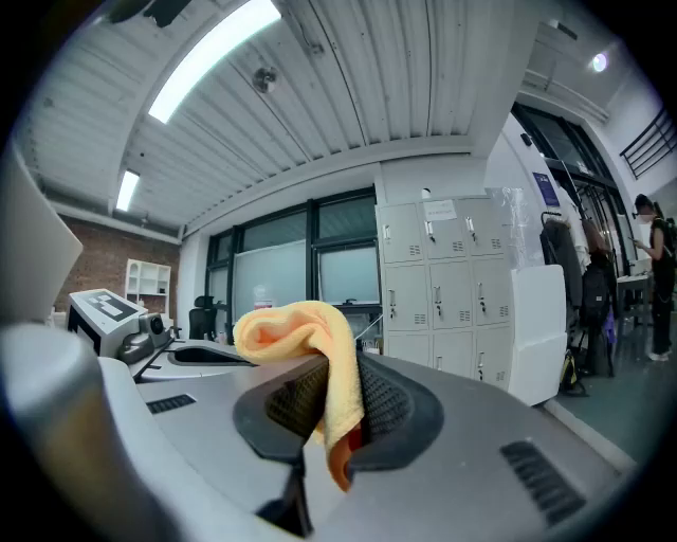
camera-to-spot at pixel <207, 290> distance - 295 centimeters.
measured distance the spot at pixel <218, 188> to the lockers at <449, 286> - 336 centimeters.
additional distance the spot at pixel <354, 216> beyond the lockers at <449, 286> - 123 centimeters.
